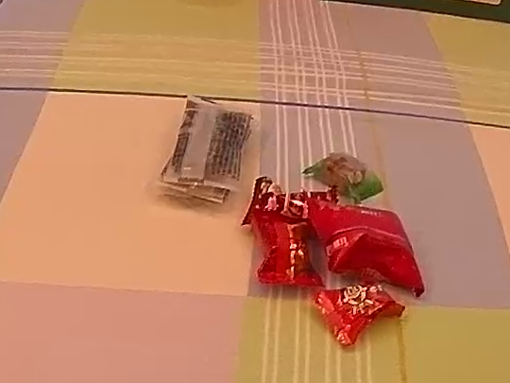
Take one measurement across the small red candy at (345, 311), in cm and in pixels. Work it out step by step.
Actual span ≈ 3.2 cm
Edge pixels: (325, 324), (381, 289)
Span in the image = √((381 − 325)² + (324 − 289)²) = 66 px
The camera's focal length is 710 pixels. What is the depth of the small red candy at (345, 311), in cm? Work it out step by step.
Distance = focal length × actual span ÷ span in the image = 710 × 3.2 ÷ 66 = 34.4 cm
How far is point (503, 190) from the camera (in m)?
0.446
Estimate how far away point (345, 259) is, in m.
0.342
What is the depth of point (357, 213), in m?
0.355
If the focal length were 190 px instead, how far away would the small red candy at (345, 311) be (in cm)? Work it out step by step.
Distance = focal length × actual span ÷ span in the image = 190 × 3.2 ÷ 66 = 9.2 cm
